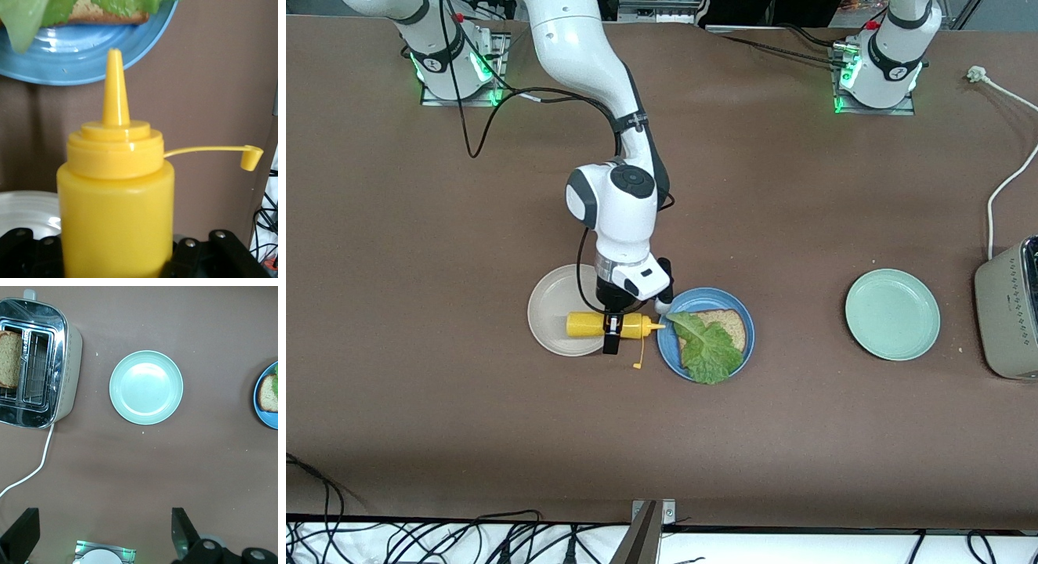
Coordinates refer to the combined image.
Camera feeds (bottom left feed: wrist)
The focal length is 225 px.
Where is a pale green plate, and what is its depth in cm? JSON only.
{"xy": [146, 387], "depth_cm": 61.6}
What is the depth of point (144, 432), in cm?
64.9
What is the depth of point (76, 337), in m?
0.511
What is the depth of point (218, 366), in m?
0.611
